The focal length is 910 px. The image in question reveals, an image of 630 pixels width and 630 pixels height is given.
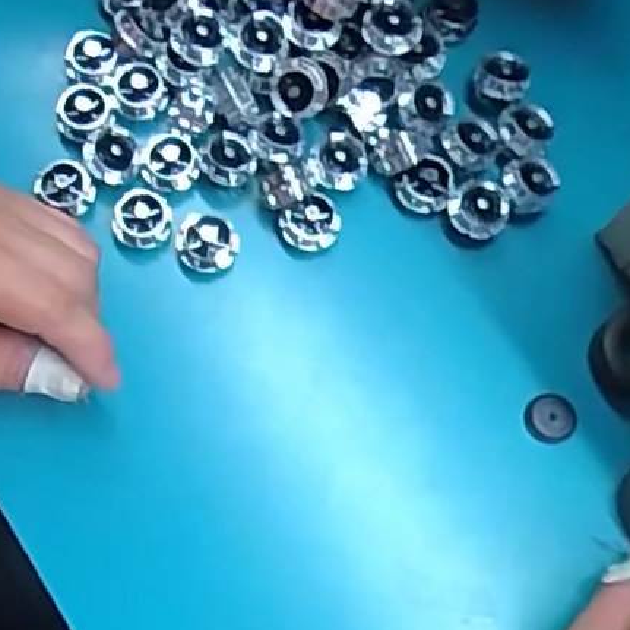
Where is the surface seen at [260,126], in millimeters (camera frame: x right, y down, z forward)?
(-25, -82, 409)

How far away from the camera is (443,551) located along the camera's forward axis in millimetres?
385

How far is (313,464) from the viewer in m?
0.394

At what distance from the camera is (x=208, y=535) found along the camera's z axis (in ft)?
1.265

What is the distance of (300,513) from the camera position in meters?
0.390

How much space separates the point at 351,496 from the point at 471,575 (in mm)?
58

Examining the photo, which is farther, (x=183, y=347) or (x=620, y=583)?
(x=183, y=347)

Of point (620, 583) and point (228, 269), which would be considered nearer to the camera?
point (620, 583)

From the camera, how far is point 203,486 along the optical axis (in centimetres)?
39.0

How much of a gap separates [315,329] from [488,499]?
10.2 centimetres

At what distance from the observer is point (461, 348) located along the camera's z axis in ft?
1.305

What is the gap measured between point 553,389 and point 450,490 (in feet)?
0.196

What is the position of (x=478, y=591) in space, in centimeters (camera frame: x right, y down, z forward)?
(6.7, 11.4, 37.9)

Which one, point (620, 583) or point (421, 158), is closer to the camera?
point (620, 583)

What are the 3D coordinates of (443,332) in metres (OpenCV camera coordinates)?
(0.053, 0.008, 0.399)

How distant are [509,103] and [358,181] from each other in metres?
0.079

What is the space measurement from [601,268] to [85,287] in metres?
0.226

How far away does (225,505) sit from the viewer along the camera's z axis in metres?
0.390

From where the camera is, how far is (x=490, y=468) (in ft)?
1.284

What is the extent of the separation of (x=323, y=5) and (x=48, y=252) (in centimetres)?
16.7

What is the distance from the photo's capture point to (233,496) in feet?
1.281
